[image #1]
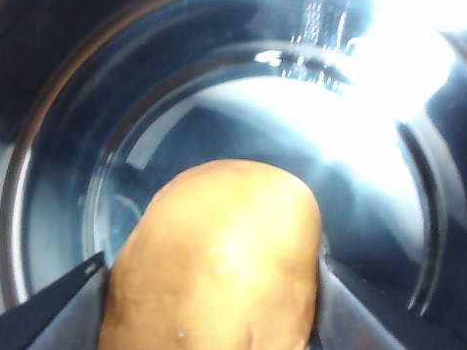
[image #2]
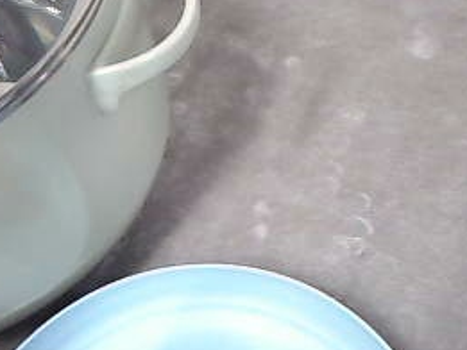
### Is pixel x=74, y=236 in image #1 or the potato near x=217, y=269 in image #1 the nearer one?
The potato near x=217, y=269 in image #1

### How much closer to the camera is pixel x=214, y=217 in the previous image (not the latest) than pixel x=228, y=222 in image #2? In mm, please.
305 mm

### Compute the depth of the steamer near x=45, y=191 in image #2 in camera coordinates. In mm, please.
325 mm

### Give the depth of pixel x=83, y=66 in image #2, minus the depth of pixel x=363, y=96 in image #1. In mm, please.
146 mm

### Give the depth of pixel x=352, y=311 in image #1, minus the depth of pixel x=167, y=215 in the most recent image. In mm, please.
-313 mm

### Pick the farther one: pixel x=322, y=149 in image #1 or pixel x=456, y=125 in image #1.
Pixel x=322, y=149 in image #1

